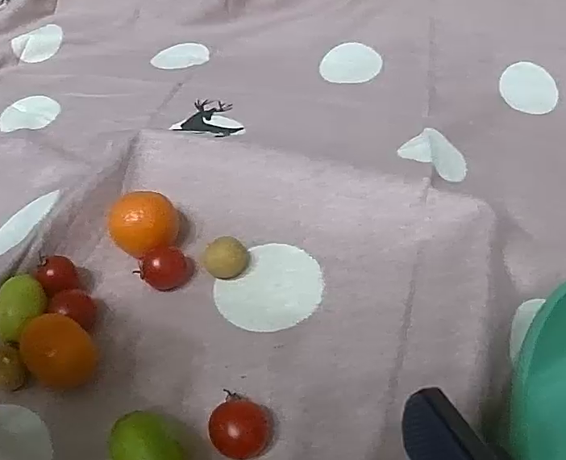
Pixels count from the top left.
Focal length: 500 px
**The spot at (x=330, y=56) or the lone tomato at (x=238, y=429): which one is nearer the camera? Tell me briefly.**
That's the lone tomato at (x=238, y=429).

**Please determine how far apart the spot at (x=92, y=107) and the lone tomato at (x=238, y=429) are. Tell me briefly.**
Just about 384 millimetres.

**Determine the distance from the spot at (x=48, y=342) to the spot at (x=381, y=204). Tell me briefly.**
Around 232 millimetres.

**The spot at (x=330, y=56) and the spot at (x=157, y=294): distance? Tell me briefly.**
That's roughly 357 millimetres.

